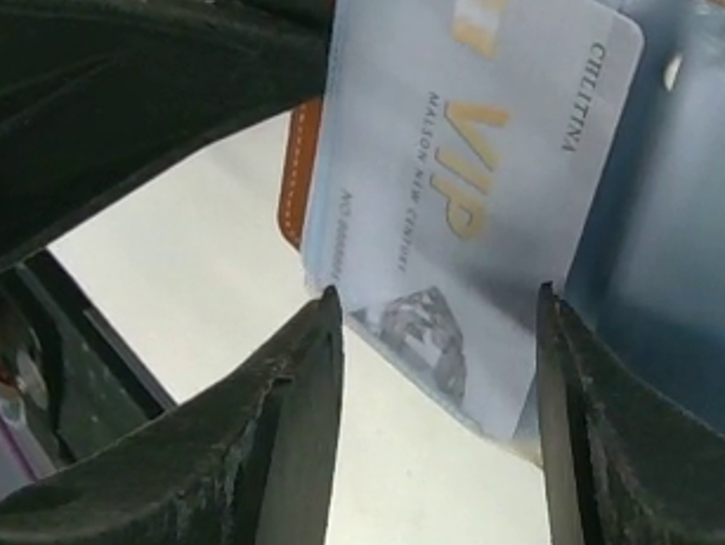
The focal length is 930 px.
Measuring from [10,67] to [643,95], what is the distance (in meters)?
0.099

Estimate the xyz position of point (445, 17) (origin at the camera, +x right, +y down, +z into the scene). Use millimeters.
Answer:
(13, -39, 141)

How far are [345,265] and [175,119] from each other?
0.044 meters

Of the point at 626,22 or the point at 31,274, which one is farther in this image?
the point at 31,274

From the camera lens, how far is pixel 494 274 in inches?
6.01

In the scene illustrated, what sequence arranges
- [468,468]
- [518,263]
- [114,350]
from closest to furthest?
[518,263] → [468,468] → [114,350]

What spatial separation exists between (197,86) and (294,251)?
0.073 meters

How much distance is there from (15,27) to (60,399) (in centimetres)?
32.2

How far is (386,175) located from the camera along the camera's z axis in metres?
0.166

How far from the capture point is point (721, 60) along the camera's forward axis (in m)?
0.106

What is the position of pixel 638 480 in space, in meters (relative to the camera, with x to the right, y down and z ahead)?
(0.023, 0.017, 0.076)

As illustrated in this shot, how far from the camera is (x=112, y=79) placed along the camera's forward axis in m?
0.158

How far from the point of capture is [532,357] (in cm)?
15.3

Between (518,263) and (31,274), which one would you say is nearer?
(518,263)

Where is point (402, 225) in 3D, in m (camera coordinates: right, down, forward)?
(0.007, -0.009, 0.167)

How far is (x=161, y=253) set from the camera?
0.295 metres

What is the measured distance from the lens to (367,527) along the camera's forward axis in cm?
25.3

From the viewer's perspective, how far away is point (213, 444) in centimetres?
9.2

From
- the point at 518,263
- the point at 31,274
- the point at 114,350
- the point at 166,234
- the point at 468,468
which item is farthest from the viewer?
the point at 31,274

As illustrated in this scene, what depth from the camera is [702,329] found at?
123 mm

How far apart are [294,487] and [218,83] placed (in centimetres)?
8.0

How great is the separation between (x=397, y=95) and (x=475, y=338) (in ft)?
0.145

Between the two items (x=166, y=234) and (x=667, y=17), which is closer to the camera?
(x=667, y=17)
